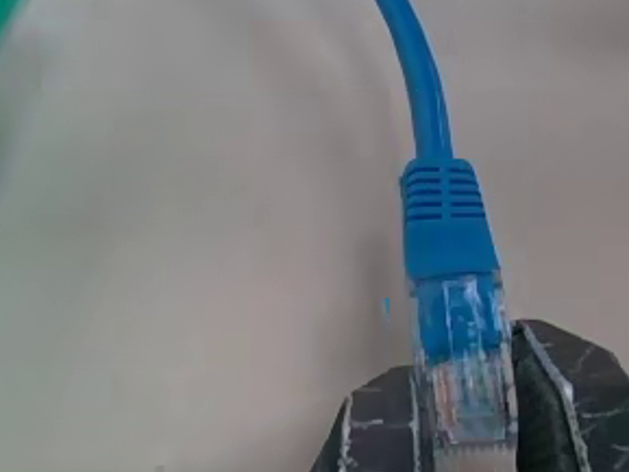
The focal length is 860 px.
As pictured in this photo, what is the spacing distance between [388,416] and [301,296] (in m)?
0.05

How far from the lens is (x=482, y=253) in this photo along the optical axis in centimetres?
9.8

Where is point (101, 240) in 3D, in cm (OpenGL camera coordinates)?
(-3.5, -0.1, -14.6)

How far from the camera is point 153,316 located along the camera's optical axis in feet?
0.44

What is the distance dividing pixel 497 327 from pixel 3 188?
0.329 ft

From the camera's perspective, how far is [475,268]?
0.319ft

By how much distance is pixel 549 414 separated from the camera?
0.247 feet

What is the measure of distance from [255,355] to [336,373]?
13 millimetres

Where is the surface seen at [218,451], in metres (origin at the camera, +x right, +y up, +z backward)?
(-0.013, -0.029, -0.116)

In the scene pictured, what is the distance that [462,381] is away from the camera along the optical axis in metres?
0.09

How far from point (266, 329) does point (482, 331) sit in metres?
0.04

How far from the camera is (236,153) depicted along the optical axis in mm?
155

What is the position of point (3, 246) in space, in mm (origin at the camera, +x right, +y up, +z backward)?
(-51, -2, -148)

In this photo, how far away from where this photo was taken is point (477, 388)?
0.09 metres

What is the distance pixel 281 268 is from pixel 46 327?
3.7 centimetres

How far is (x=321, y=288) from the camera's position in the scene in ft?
0.43

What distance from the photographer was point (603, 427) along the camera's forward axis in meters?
0.07
